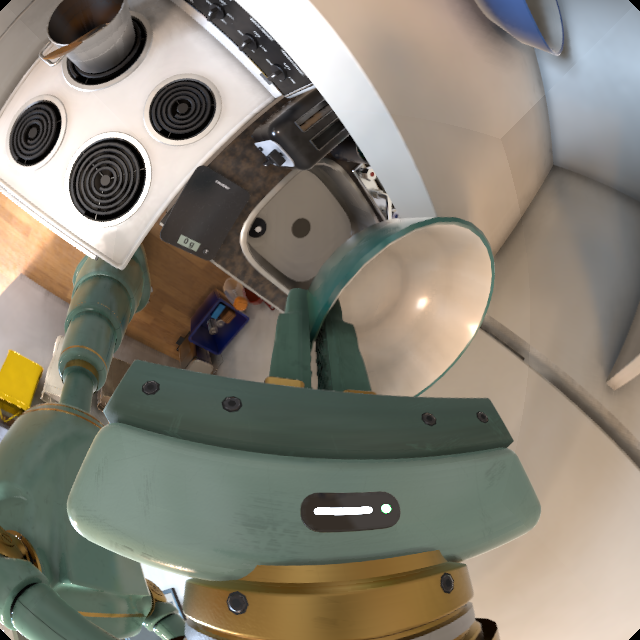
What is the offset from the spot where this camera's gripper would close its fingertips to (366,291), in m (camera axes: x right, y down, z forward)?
(0.038, -0.012, 0.037)

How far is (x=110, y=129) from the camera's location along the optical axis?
36.9 cm

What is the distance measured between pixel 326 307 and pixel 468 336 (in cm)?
13.7

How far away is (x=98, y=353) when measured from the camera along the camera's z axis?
0.606 metres

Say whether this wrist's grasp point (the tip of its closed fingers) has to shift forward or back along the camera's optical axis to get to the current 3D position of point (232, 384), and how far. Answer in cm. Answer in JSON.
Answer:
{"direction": "back", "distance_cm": 9.1}

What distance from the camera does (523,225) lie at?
0.279 m

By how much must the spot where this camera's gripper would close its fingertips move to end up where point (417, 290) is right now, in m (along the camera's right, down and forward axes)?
(0.081, -0.015, 0.047)

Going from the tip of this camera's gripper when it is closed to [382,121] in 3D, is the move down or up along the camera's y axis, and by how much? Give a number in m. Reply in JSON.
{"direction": "up", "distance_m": 0.126}

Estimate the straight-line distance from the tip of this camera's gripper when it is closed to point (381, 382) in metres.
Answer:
0.091

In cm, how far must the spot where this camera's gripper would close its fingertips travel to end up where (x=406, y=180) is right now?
13.5

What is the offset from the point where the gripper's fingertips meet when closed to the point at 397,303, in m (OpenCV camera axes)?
(0.067, -0.005, 0.057)

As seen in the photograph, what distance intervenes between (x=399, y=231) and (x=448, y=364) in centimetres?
13.6

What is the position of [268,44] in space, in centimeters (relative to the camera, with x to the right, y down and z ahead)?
(-9.1, -48.4, 28.5)

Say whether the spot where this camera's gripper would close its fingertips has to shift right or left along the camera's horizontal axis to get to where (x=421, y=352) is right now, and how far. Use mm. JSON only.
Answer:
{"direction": "right", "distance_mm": 88}

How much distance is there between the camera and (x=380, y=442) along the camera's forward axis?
5.6 cm

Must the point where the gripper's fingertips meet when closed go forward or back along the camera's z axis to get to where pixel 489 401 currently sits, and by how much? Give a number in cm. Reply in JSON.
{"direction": "back", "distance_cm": 7.8}

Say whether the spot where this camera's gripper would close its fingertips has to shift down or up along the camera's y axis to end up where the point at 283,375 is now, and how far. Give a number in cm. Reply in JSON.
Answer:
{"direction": "down", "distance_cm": 2.6}

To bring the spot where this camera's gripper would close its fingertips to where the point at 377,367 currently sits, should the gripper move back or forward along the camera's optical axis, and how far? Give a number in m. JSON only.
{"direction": "forward", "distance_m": 0.055}

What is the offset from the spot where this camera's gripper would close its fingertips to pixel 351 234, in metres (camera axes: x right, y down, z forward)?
(0.136, -0.347, 0.917)

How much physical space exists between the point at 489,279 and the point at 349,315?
0.104m
